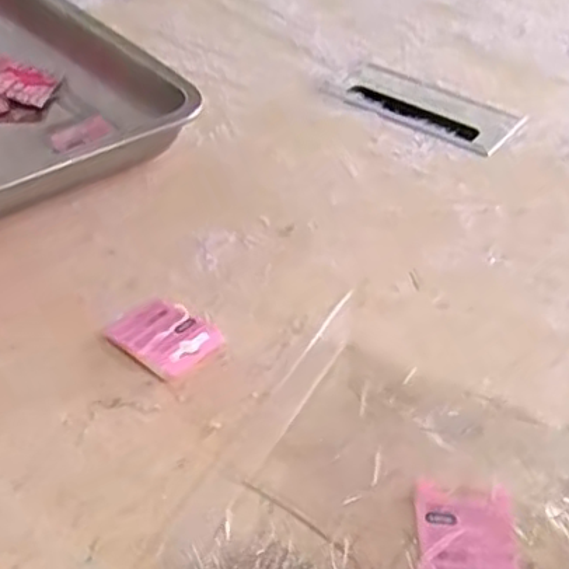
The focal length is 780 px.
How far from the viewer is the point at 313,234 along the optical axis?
55.1 centimetres

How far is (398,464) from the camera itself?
0.399 m

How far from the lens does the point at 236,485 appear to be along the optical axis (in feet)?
1.251

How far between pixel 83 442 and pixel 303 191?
27.6cm

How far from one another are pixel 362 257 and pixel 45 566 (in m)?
0.297

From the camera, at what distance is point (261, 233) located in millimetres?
549

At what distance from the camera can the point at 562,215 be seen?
23.48 inches

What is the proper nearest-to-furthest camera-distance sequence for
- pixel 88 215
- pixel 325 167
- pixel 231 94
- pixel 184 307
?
pixel 184 307 < pixel 88 215 < pixel 325 167 < pixel 231 94

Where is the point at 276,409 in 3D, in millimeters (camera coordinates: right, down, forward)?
(-5, 70, 424)

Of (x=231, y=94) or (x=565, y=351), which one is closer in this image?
(x=565, y=351)

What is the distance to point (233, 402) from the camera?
0.430m

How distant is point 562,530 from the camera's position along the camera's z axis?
37.9 cm

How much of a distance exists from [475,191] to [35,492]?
0.395 meters

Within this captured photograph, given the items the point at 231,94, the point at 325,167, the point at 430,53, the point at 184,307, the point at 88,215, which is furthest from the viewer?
the point at 430,53

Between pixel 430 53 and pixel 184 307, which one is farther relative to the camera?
pixel 430 53

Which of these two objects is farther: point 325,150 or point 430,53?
point 430,53

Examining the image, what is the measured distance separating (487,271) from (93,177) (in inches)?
11.14

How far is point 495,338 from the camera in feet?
1.582

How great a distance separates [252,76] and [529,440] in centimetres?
44.0

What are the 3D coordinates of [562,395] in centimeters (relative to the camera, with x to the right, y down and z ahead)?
(15.4, 6.5, 45.2)

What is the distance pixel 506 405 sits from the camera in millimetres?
441

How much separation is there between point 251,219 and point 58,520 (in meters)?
0.272

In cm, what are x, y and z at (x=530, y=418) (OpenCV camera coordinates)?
(13.3, 7.5, 43.7)
